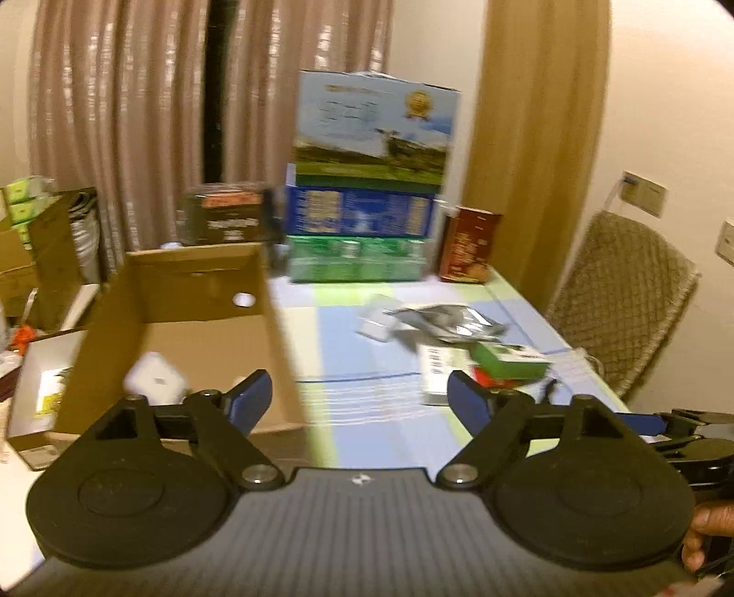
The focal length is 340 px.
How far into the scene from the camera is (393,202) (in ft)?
1.984

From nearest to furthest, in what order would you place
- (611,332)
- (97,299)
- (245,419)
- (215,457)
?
(215,457)
(245,419)
(611,332)
(97,299)

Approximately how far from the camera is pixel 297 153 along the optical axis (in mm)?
528

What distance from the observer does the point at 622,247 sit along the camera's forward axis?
0.771 m

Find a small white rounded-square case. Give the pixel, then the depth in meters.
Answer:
(154, 380), 0.335 meters

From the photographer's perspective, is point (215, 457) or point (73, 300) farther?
point (73, 300)

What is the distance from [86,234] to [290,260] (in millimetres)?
1186

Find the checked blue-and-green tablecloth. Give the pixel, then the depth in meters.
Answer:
(344, 349), 0.500 meters

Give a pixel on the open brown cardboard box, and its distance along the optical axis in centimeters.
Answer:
(183, 322), 49.9 centimeters

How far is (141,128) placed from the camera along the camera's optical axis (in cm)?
118.7

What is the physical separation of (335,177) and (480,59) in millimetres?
525

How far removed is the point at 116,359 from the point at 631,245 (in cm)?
116.0

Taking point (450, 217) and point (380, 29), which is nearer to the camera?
point (450, 217)

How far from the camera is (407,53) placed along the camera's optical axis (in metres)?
1.087

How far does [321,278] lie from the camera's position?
0.648 metres

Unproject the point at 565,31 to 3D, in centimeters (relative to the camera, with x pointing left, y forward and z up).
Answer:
(-59.0, 63.3, 74.7)

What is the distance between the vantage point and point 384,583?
3.5 cm

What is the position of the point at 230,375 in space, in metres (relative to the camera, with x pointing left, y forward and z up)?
(0.173, 0.422, -0.112)

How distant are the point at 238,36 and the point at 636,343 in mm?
1819

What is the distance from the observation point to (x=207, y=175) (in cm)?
142.9
